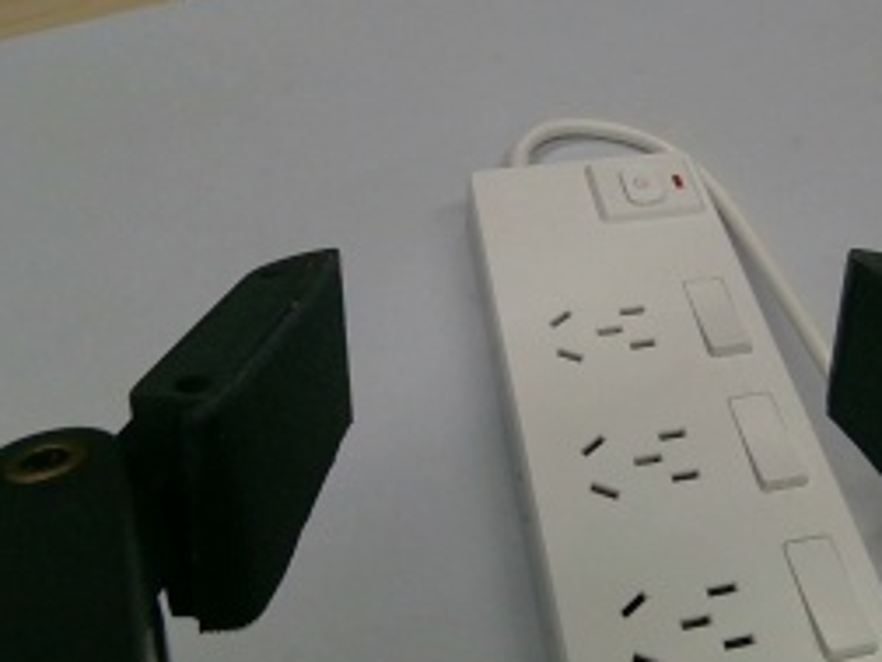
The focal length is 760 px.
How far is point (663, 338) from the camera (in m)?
0.239
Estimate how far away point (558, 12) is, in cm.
38.2
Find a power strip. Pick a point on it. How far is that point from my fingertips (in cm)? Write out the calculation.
Where the fingertips would meet: pixel (610, 308), depth ≈ 11.2 cm
Power strip: pixel (715, 600), depth ≈ 19.2 cm
Ahead = object depth - fingertip depth = 19.2 - 11.2 = 8.0 cm
Right of the fingertips ≈ 3.4 cm
Down from the fingertips ≈ 7.5 cm
Distance = √(ahead² + right² + down²) = √(8.0² + 3.4² + 7.5²) = 11.5 cm
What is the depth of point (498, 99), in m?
0.341
